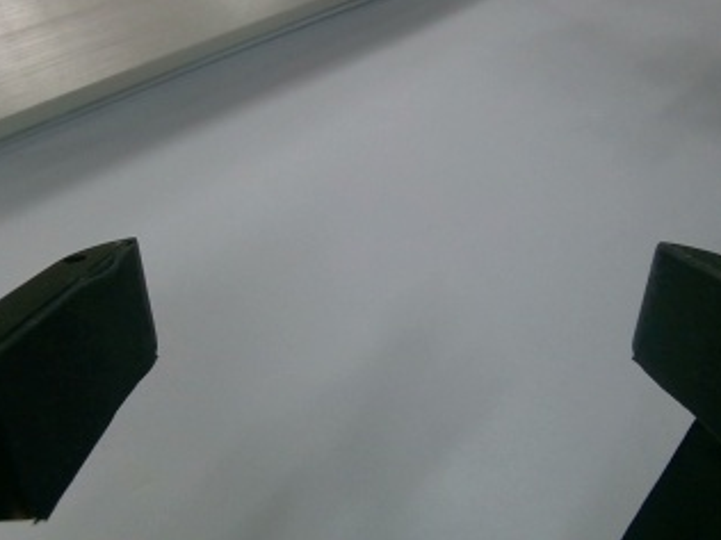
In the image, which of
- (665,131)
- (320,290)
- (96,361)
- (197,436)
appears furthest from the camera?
(665,131)

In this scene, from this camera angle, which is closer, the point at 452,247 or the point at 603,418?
the point at 603,418

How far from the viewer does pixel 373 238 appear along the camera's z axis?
22.2 cm

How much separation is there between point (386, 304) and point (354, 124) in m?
0.116

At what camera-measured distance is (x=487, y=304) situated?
0.678ft

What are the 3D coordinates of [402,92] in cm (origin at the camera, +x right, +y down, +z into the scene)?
(2.5, -10.5, 29.2)

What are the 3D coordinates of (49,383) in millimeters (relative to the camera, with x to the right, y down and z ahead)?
(-41, 15, 65)

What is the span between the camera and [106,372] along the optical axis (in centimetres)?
7.6

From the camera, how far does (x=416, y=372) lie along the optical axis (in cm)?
18.5

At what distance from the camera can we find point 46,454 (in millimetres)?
64

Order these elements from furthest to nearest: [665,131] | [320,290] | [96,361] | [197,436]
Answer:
1. [665,131]
2. [320,290]
3. [197,436]
4. [96,361]

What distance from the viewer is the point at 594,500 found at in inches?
6.43

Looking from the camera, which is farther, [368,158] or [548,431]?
[368,158]

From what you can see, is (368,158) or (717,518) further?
(368,158)

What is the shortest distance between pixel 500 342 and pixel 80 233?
0.180m

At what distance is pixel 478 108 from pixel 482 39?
8.0 centimetres

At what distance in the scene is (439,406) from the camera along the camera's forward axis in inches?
7.00

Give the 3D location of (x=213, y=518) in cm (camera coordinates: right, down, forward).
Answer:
(-4.5, 7.5, 15.0)

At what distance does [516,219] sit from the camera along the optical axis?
0.238 meters

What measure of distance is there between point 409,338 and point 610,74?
9.92 inches

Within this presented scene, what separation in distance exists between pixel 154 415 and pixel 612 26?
15.71 inches

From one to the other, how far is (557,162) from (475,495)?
183 millimetres

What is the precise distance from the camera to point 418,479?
16.2 centimetres
